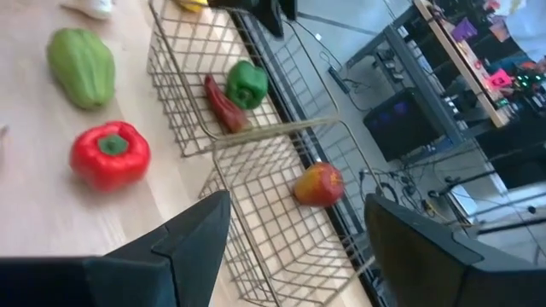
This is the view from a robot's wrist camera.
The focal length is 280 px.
Prompt: am i right that the red chilli near (219, 103) is further from camera than point (15, 89)
(A) No
(B) Yes
Response: (B) Yes

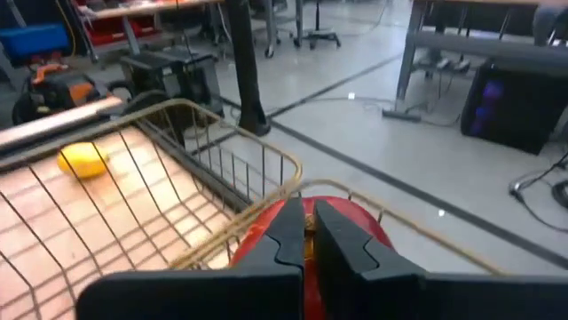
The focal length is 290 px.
Prompt: am i right that point (287, 50) is further from camera than point (543, 211)
(A) No
(B) Yes
Response: (B) Yes

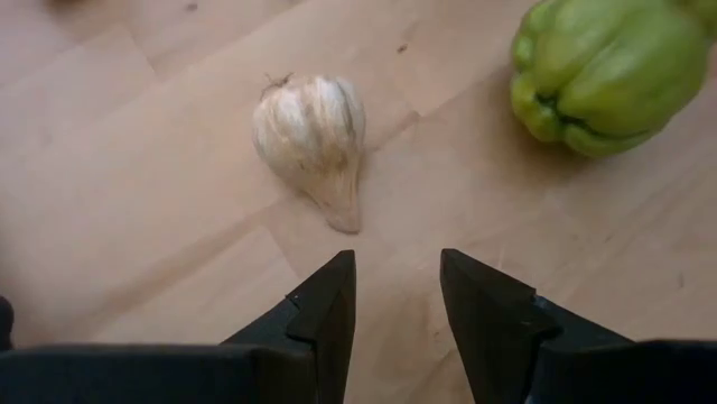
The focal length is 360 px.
Prompt: am i right that the white garlic bulb near (312, 141) is further from camera than point (364, 103)
(A) Yes
(B) No
Response: (B) No

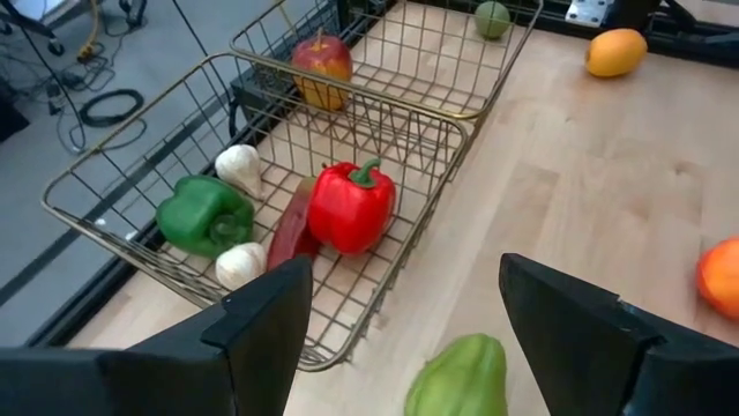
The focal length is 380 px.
Prompt: am i right that the green pepper near (204, 214) is further from camera than point (6, 274)
(A) Yes
(B) No
Response: (B) No

